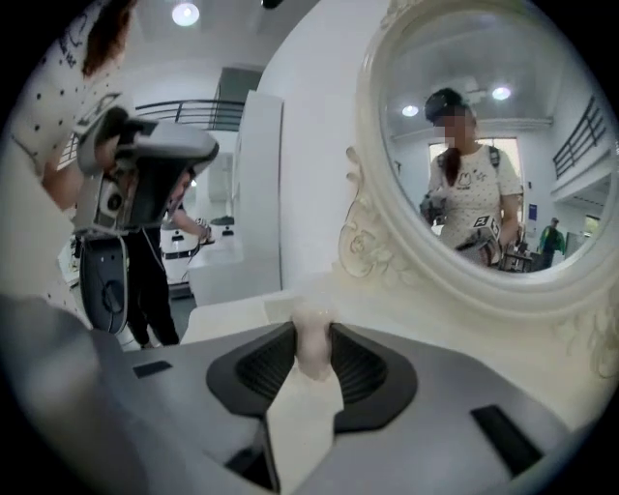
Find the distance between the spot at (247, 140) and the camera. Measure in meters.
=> 0.743 meters.
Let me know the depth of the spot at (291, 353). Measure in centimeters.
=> 9.9 centimeters.
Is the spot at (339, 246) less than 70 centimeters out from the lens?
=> Yes.
